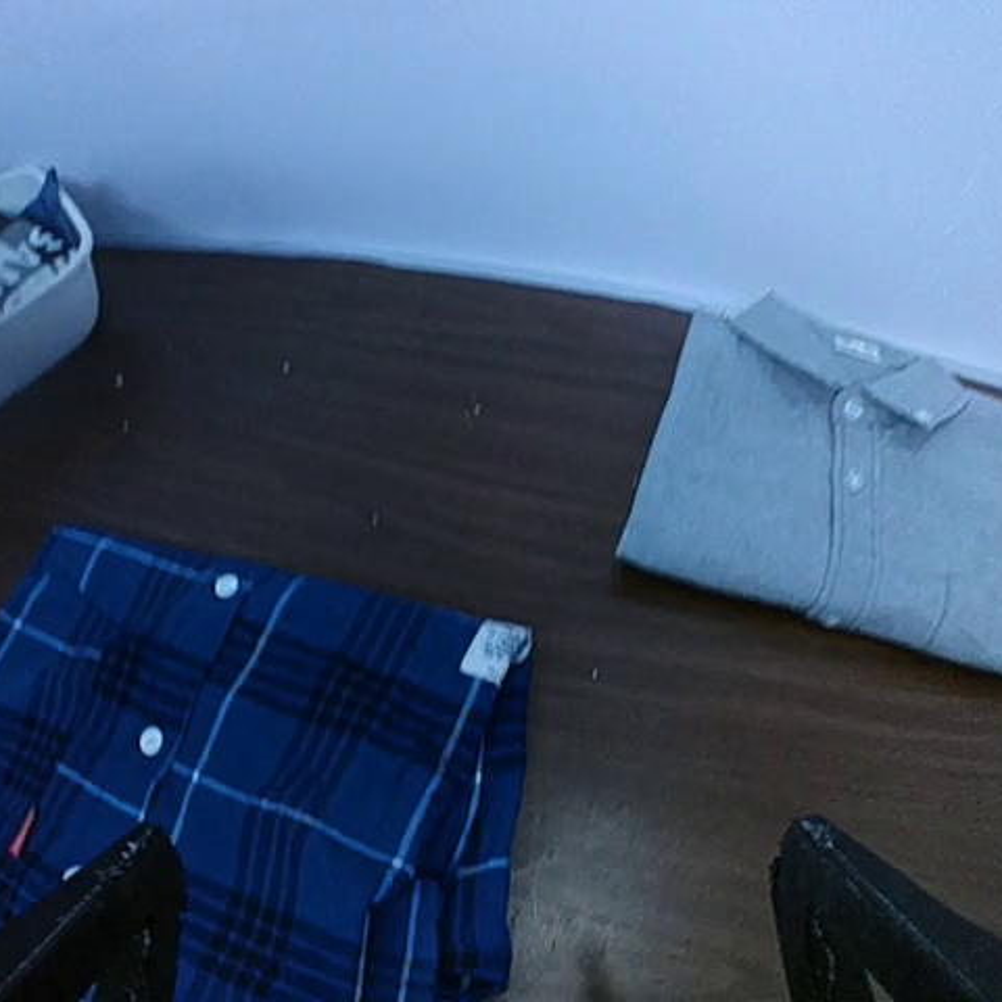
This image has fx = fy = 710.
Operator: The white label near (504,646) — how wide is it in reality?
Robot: Close to 2.4 cm.
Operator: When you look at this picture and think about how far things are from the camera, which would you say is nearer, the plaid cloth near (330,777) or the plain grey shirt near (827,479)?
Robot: Should be the plaid cloth.
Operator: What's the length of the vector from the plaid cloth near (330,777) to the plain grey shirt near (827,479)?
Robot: ~29.0 cm
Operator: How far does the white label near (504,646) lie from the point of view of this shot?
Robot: Somewhere near 31.7 cm.
